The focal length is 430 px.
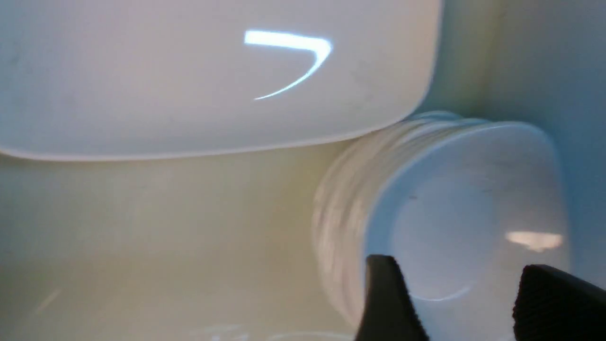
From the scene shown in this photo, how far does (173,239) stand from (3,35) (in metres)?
0.132

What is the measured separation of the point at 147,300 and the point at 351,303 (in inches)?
4.91

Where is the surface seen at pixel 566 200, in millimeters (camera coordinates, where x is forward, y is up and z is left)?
(242, -14, -147)

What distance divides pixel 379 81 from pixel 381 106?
14 mm

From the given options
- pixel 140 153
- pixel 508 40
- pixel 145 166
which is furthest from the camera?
pixel 508 40

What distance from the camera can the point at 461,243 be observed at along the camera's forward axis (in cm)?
25.3

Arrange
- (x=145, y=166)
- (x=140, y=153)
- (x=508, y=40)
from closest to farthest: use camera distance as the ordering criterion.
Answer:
(x=140, y=153), (x=145, y=166), (x=508, y=40)

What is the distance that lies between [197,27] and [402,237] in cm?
15.4

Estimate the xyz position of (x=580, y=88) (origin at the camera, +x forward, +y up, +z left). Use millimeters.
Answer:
(239, 49, -154)

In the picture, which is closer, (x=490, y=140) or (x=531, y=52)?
(x=490, y=140)

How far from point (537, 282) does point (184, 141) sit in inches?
6.15

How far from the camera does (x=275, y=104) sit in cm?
22.1

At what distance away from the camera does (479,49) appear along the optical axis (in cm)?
29.9

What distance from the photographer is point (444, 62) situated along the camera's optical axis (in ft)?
0.960

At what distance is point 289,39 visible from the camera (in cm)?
22.2

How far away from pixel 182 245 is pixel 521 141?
19.9cm

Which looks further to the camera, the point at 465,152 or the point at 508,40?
the point at 508,40

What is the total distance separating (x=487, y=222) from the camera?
0.256 m

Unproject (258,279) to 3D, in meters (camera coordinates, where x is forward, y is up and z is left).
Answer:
(0.278, -0.067, 0.030)

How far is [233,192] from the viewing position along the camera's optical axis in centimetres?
26.2

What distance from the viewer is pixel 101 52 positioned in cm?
19.4

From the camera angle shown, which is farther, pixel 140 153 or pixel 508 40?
pixel 508 40

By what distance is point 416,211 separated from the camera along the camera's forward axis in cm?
24.0
